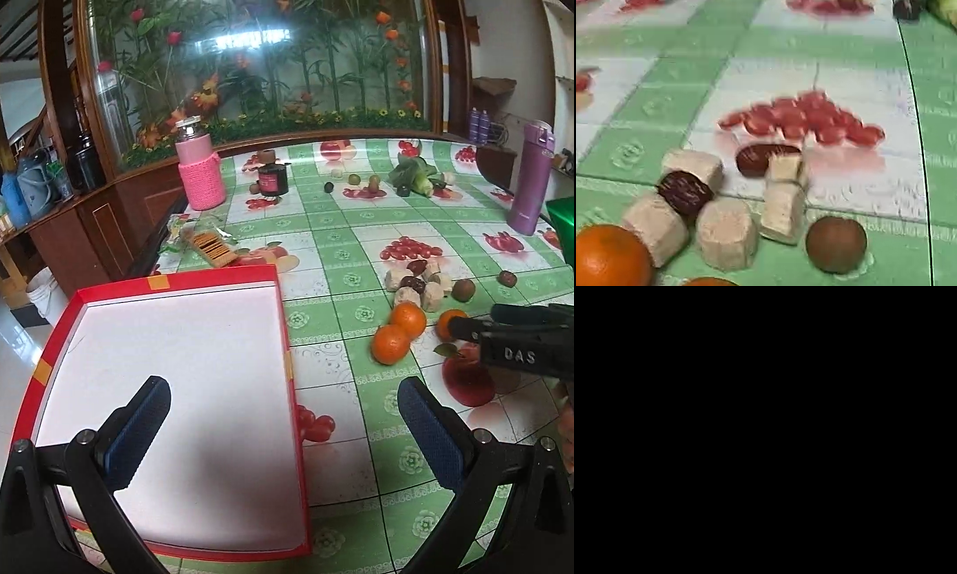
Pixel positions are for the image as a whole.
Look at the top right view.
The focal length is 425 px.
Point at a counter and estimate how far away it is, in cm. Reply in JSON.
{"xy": [950, 134], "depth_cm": 23.2}
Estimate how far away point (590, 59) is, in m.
0.335
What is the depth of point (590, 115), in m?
0.272
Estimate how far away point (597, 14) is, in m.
0.420
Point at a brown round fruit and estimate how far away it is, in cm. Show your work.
Location: (834, 243)
Edge pixels: (804, 245), (867, 245)
Size in the image = 867 - 804 = 63 px
True size ≈ 2.6 cm
Distance from the camera = focal length * true size / size in the image = 425 * 2.6 / 63 = 17.5 cm
